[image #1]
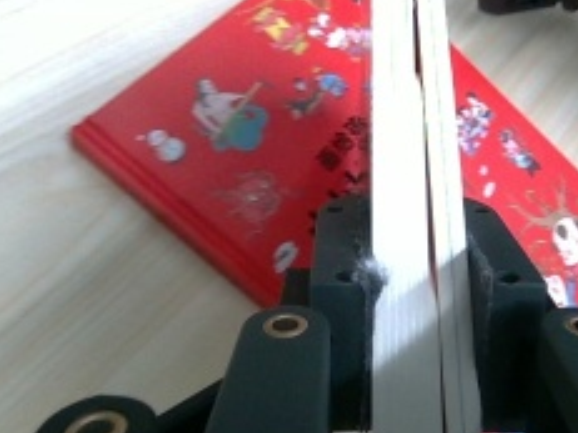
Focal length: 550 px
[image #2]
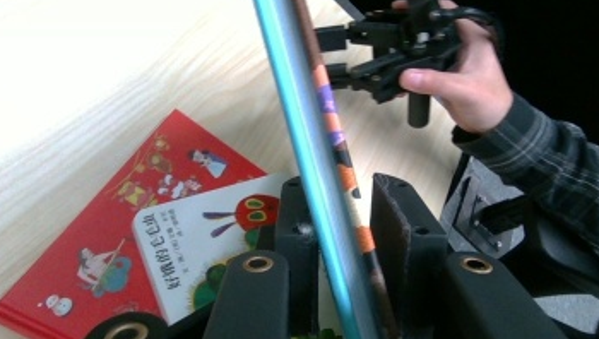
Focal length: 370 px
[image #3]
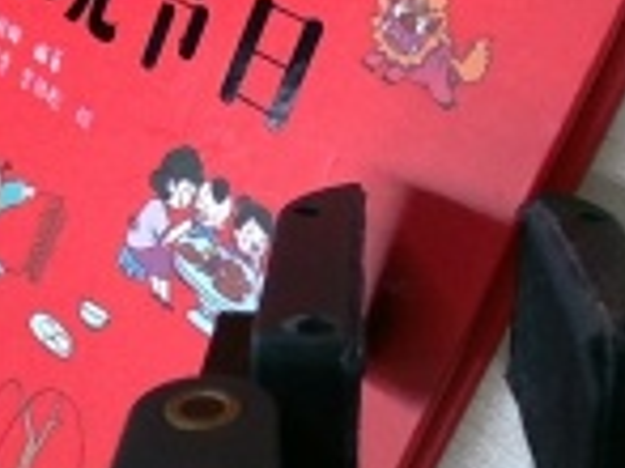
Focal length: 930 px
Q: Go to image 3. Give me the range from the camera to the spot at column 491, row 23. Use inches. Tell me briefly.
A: It's 3.6 in away.
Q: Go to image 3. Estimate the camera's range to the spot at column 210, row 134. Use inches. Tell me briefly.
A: Roughly 4.3 in from the viewpoint.
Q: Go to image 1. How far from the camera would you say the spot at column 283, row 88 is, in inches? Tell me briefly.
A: The camera is 9.1 in from the spot at column 283, row 88.
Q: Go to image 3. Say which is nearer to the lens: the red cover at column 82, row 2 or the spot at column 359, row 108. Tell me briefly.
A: The spot at column 359, row 108 is closest.
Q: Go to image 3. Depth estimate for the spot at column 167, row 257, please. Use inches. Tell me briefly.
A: That's 4.5 in.
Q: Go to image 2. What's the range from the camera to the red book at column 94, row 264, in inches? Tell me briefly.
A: 9.0 in, roughly.
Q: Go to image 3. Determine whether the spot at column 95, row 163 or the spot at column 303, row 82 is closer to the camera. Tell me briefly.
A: The spot at column 303, row 82 is closest.
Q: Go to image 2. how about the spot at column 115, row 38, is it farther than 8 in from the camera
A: Yes.
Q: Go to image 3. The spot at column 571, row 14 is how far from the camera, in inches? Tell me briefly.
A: It's 3.4 in away.
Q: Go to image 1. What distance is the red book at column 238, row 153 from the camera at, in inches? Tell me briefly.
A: It's 8.4 in away.
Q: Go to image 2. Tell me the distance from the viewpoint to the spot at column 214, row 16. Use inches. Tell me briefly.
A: Approximately 14.6 in.
